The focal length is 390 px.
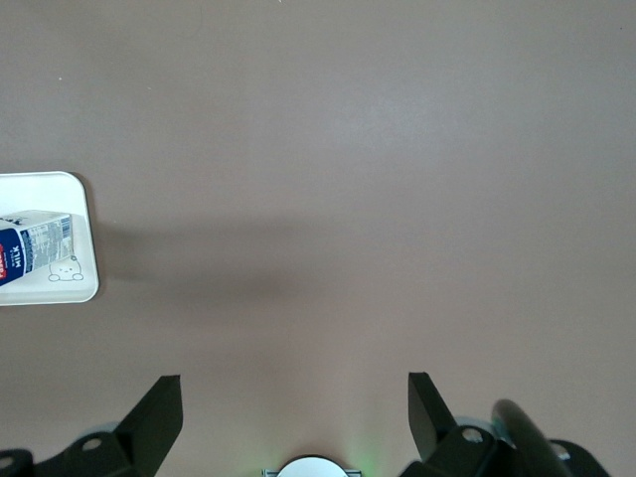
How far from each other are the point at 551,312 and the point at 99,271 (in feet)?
2.53

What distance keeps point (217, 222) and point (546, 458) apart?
1.919 feet

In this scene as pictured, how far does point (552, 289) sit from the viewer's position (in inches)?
25.39

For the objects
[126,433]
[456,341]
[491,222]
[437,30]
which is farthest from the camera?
[456,341]

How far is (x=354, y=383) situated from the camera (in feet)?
2.24

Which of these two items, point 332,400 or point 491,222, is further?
point 332,400

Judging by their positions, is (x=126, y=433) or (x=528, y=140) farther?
(x=528, y=140)

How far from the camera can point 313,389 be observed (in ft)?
2.25

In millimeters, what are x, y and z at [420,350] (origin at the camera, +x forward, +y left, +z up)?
(668, -175, -192)

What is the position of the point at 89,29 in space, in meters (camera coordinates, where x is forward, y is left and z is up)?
(0.571, 0.346, 0.316)

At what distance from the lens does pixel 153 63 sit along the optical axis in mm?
580

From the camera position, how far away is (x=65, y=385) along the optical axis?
686 mm

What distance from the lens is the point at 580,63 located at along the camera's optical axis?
1.888ft

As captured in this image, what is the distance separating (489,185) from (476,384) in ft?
1.15

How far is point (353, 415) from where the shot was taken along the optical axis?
0.69 m

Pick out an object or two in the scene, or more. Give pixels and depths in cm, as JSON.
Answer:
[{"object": "milk", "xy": [35, 248], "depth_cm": 54.3}]

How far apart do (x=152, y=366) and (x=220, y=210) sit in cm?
30.9

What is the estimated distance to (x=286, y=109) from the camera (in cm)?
59.2
